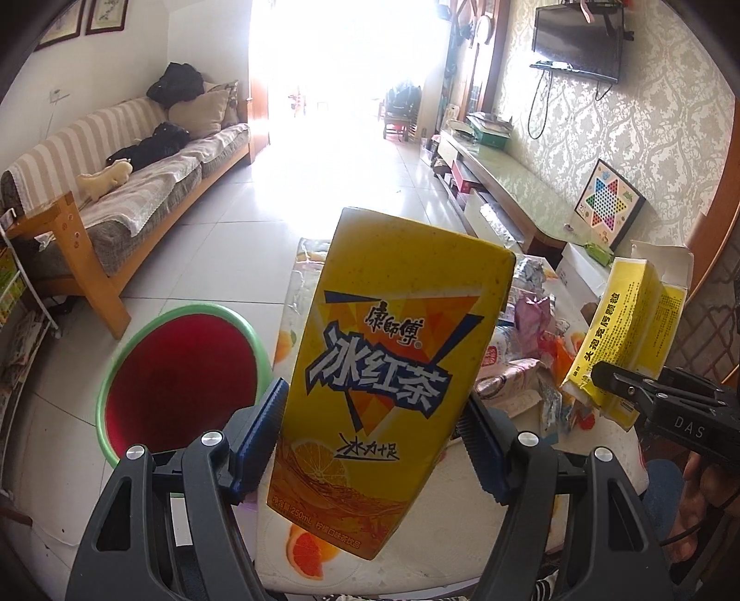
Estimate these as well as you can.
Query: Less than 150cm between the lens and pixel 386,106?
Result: Nope.
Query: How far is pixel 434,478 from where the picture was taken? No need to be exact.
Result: 25cm.
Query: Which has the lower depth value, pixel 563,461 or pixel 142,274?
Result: Pixel 563,461.
